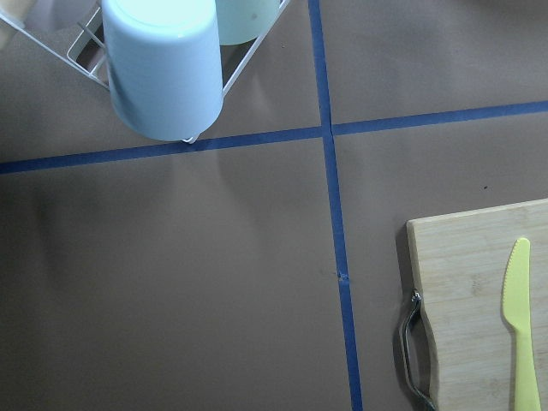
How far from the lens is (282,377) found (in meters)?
0.35

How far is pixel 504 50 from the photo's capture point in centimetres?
35.0

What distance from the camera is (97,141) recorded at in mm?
349

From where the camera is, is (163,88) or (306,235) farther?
(306,235)

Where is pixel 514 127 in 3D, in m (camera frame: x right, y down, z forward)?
(0.212, -0.071, 0.351)

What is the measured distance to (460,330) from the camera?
338 mm

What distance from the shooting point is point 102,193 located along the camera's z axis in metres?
0.35

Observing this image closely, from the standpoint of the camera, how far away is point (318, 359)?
1.155 feet

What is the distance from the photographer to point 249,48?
0.35m

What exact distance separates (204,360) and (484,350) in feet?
0.79

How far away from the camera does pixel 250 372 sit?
0.35m

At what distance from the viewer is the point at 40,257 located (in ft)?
1.14

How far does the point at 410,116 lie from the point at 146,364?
0.32 m

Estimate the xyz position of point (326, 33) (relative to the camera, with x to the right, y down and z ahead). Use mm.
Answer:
(46, -153, 350)

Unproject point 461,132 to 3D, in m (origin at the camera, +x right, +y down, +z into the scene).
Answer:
(0.165, -0.067, 0.351)

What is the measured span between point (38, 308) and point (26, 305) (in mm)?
10

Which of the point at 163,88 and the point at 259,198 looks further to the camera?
the point at 259,198

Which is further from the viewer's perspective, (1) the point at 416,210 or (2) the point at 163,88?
(1) the point at 416,210

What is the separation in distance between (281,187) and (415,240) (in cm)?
12.4

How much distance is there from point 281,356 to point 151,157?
0.21 meters

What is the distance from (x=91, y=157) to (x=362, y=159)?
238 mm
